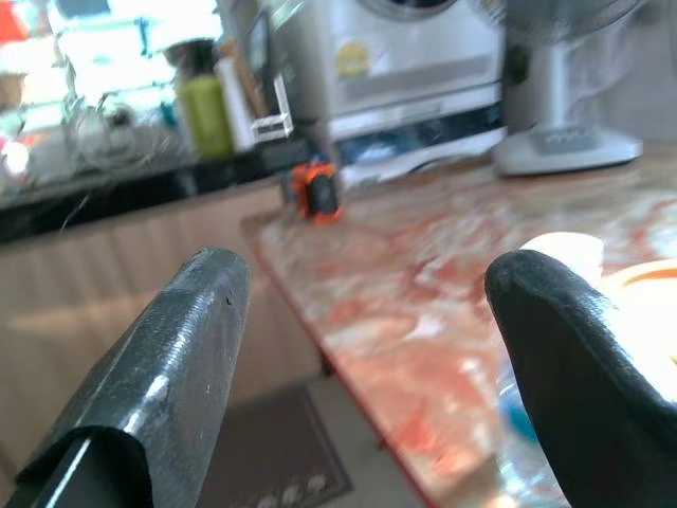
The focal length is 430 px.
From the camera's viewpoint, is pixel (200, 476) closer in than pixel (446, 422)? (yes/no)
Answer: Yes.
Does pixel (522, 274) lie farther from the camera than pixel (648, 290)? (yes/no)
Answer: No.
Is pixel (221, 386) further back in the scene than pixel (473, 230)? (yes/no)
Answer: No.
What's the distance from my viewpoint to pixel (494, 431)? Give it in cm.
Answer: 26.9 centimetres.
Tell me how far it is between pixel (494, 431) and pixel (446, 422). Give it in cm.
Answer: 3.0 centimetres.
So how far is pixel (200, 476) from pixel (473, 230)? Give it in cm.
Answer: 56.6 centimetres.
